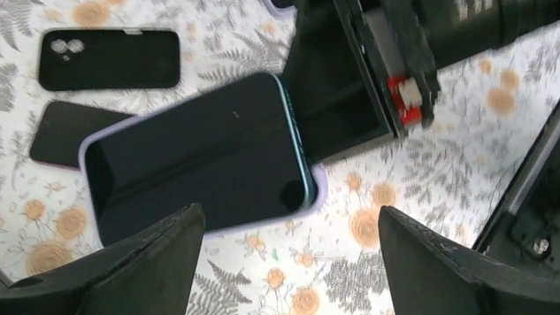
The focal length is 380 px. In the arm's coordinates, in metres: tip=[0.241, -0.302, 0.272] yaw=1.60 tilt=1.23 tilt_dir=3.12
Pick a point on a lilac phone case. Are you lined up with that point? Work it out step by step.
Lilac phone case: pixel (282, 12)
Going straight down, the gripper lands at: (250, 272)
Offset right in the picture ~ 0.027 m
Offset up in the picture ~ 0.319 m
Picture right, in the arm's axes = (cos(yaw), sin(yaw)) = (cos(1.60), sin(1.60)) = (-0.029, 1.000)
Picture up, in the arm's axes = (-sin(yaw), cos(yaw)) = (-1.000, -0.029)
Move = offset right * picture right + offset up * picture up = 0.027 * (-0.029, 1.000) + 0.319 * (-1.000, -0.029) = (-0.320, 0.018) m
New position = tip + move = (0.241, -0.302) + (-0.320, 0.018) = (-0.079, -0.284) m
Length of the move = sqrt((-0.320)**2 + 0.018**2) = 0.321 m
Lined up (within 0.02 m)? 0.321 >= 0.02, so no
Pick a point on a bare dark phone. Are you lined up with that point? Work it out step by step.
Bare dark phone: pixel (72, 120)
Going straight down, the gripper lands at: (250, 272)
Offset right in the picture ~ -0.196 m
Offset up in the picture ~ 0.150 m
Picture right, in the arm's axes = (cos(yaw), sin(yaw)) = (cos(1.60), sin(1.60)) = (-0.029, 1.000)
Picture up, in the arm's axes = (-sin(yaw), cos(yaw)) = (-1.000, -0.029)
Move = offset right * picture right + offset up * picture up = -0.196 * (-0.029, 1.000) + 0.150 * (-1.000, -0.029) = (-0.144, -0.200) m
New position = tip + move = (0.241, -0.302) + (-0.144, -0.200) = (0.097, -0.502) m
Length of the move = sqrt((-0.144)**2 + (-0.200)**2) = 0.246 m
Lined up (within 0.02 m)? 0.246 >= 0.02, so no
